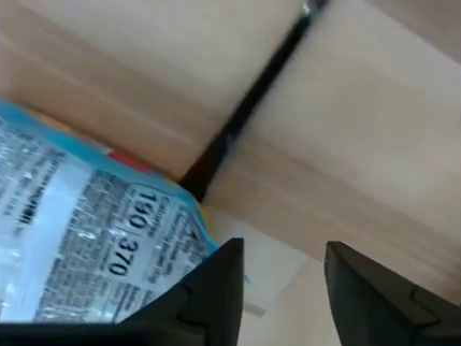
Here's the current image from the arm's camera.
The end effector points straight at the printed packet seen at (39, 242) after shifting 7.7 cm to the left and 0.4 cm up.
